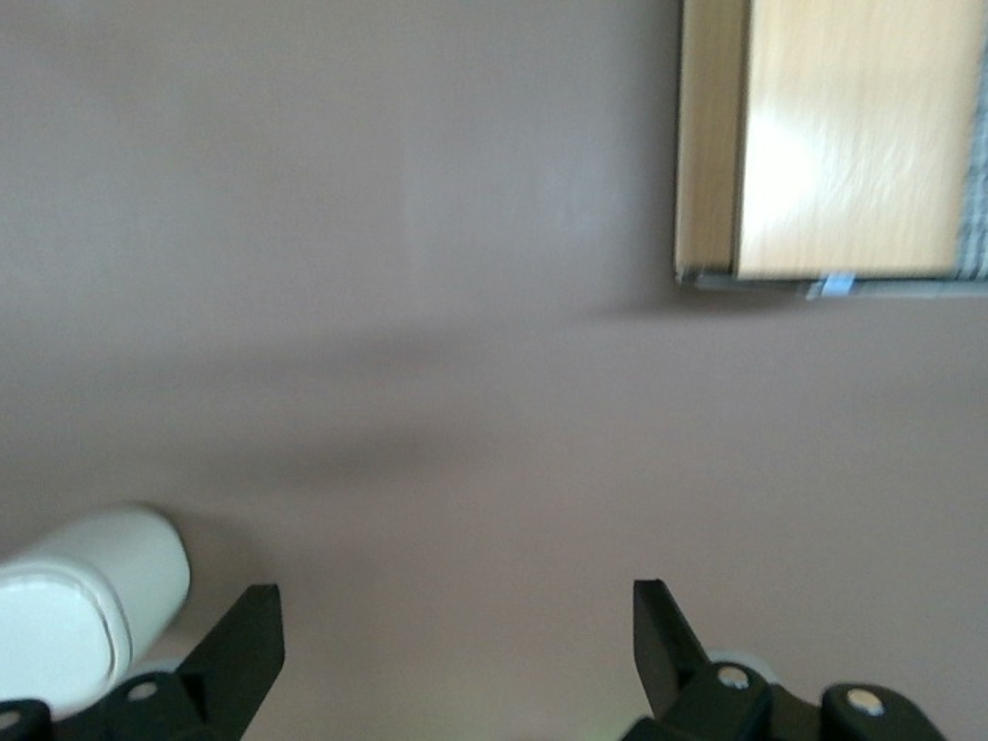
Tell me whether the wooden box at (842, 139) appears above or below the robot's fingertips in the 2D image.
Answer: Above.
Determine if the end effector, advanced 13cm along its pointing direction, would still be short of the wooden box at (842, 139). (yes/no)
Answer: Yes.
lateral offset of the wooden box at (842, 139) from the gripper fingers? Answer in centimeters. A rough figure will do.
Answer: Right: 25cm.
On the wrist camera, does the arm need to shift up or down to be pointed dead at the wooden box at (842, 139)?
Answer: Up.
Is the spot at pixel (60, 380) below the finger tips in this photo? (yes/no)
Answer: No.
